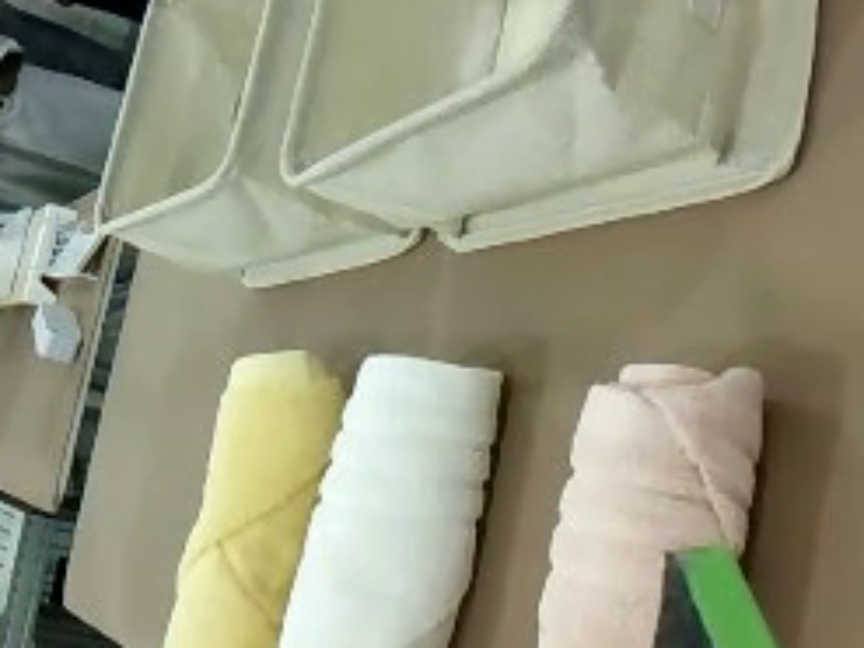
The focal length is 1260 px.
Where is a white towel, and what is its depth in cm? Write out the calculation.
Location: (383, 572)
Edge pixels: (309, 543), (467, 587)
Span in pixels = sqrt((467 - 309)**2 + (587 - 543)**2) = 164 px
True span ~ 8.3 cm
Depth = focal length * true span / span in pixels = 1260 * 8.3 / 164 = 63.8 cm
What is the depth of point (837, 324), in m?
0.468
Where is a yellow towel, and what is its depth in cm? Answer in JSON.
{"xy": [274, 415], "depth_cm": 76.9}
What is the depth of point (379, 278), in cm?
82.3
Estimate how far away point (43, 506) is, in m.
2.112
